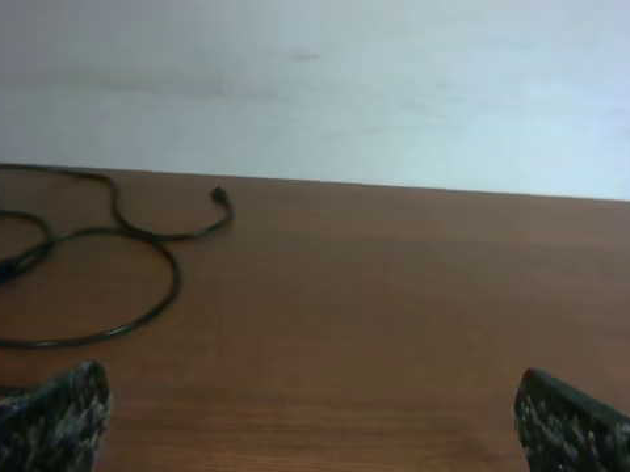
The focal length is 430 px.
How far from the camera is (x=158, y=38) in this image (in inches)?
21.59

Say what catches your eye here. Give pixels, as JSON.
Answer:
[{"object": "cables", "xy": [1, 270]}]

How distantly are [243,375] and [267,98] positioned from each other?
39.3 cm

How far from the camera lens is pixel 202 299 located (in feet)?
1.253

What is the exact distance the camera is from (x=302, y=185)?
61.0 centimetres

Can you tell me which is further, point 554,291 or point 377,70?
point 377,70

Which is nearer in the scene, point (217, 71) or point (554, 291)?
point (554, 291)

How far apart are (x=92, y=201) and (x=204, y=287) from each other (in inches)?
9.52

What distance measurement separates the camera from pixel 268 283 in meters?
0.408

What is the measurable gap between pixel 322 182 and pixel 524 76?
0.302m

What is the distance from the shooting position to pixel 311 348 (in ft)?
1.104

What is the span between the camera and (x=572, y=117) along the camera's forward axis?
0.567m

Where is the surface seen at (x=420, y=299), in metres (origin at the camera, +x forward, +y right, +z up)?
(0.396, 0.099, -0.060)

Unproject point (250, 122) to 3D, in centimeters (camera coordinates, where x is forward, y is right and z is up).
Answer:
(59.5, -9.0, 15.8)

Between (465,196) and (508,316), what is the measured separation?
26.1cm

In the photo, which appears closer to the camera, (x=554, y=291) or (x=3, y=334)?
(x=3, y=334)

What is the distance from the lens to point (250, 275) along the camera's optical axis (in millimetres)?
417

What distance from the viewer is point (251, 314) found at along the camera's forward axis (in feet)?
1.211
